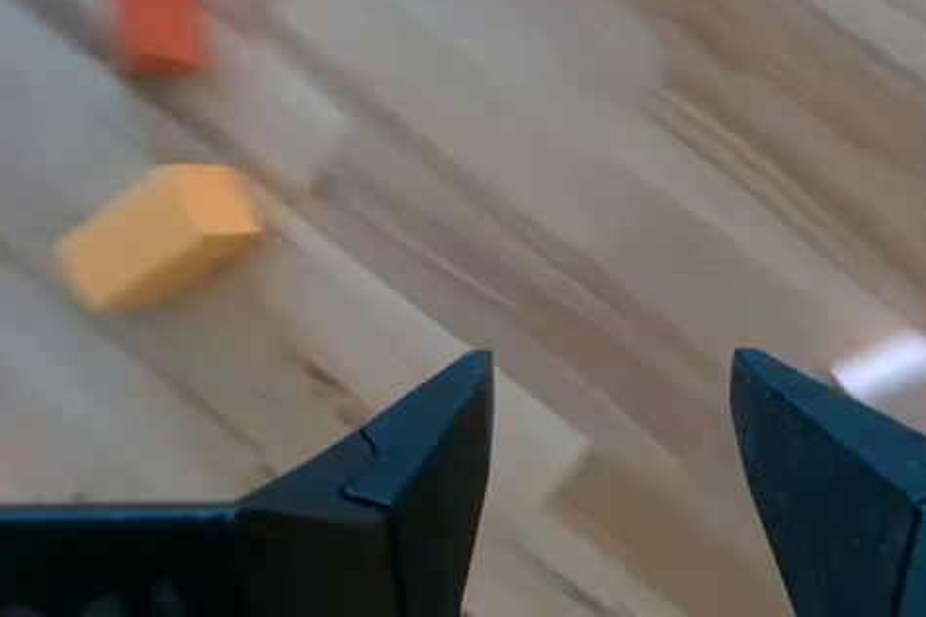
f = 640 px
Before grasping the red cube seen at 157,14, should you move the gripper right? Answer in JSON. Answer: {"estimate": false}
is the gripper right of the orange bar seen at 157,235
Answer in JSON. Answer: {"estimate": true}
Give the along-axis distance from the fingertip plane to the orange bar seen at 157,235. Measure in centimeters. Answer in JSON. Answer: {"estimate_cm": 11.7}
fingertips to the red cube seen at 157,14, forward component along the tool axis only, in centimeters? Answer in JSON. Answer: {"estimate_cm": 15.3}
